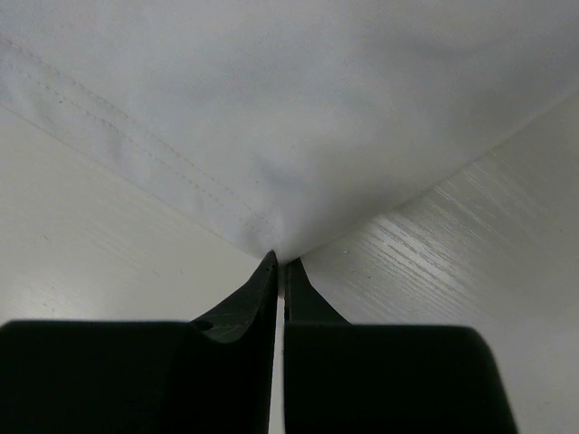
What's the depth of the spot at pixel (317, 102) in this frame? No need to be exact.
0.11 meters

Is the spot at pixel (30, 72) less than 0.08 meters out from the lens? (yes/no)
no

Report the point-to-point distance between the spot at pixel (465, 17) and the spot at pixel (317, 102). No need to be exact.
0.05 meters

The spot at pixel (465, 17) further away than the spot at pixel (184, 270)? (yes/no)
no

Estimate the distance from the camera to the spot at pixel (401, 232). No need to be exact.
0.13 meters

How far from the camera would you say the spot at pixel (63, 67) is? No need to be exact.
0.13 meters

